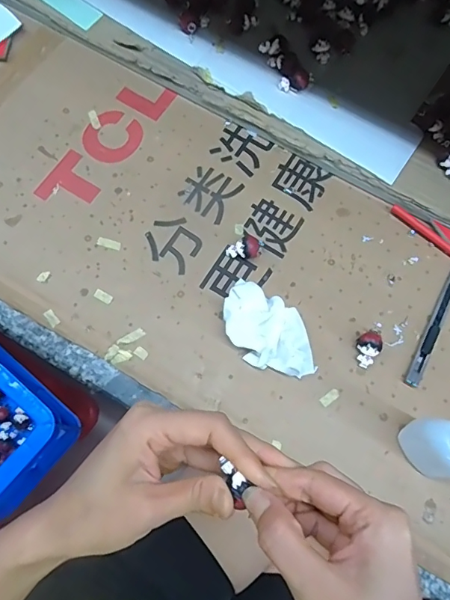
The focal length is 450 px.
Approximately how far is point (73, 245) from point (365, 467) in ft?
1.02

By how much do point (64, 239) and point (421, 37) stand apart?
42.2cm

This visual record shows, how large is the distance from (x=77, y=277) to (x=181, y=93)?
212mm

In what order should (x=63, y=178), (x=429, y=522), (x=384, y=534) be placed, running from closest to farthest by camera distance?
1. (x=384, y=534)
2. (x=429, y=522)
3. (x=63, y=178)

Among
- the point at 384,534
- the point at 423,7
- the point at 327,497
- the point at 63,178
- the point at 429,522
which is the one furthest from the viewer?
the point at 423,7

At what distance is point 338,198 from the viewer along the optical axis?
1.428 feet

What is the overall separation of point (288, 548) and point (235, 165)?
341 mm

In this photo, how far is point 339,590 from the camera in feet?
0.65

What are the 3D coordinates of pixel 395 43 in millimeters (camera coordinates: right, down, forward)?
(178, -269, 472)

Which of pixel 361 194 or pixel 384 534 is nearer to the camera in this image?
pixel 384 534

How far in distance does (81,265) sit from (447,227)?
1.108ft

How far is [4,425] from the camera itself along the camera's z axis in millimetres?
592

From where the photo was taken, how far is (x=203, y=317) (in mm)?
391

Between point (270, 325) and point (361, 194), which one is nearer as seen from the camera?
point (270, 325)

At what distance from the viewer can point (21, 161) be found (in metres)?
0.42

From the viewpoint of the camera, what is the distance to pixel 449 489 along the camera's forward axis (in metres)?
0.36

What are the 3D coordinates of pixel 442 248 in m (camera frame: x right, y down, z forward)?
(0.205, -0.049, 0.424)

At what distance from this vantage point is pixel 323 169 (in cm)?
44.5

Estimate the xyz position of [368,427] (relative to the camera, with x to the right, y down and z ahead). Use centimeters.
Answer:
(11.8, 10.5, 37.1)

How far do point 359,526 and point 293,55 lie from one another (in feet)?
1.38

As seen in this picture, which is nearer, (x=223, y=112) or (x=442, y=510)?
(x=442, y=510)

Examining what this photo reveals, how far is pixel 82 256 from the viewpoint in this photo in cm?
40.2

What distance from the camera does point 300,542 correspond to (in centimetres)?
20.6
